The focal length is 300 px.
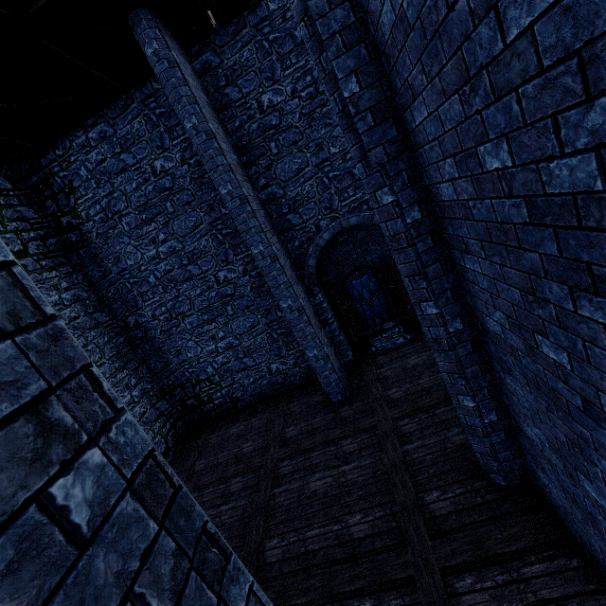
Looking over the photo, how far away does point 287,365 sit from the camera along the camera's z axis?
400 inches

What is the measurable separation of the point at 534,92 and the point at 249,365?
981 centimetres

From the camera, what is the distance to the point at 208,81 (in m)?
7.86

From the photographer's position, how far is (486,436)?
4.31 metres

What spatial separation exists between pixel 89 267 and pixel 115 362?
308cm

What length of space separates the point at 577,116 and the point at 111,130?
10415 mm

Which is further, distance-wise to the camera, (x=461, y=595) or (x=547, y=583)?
(x=461, y=595)

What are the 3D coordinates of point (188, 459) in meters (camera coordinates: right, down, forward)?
(-3.50, 4.81, 9.30)

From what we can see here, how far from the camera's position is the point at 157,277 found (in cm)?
957

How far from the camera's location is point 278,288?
747 cm

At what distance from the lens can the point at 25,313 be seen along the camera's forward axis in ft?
2.94

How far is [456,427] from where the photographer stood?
594cm

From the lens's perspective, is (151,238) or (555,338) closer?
(555,338)

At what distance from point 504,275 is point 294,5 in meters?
3.37

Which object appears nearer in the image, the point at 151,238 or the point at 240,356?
the point at 151,238

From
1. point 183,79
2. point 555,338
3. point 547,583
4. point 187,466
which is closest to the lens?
point 555,338

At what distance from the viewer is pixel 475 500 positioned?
461 centimetres

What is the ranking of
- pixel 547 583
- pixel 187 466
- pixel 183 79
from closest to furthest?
pixel 547 583, pixel 183 79, pixel 187 466

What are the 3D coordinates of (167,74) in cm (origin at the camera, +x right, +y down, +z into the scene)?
(-281, -473, 627)

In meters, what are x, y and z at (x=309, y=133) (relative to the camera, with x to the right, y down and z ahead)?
(0.16, -4.49, 8.05)

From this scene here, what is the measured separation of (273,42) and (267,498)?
10694 millimetres

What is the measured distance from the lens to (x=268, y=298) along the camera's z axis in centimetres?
949

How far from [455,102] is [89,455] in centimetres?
274
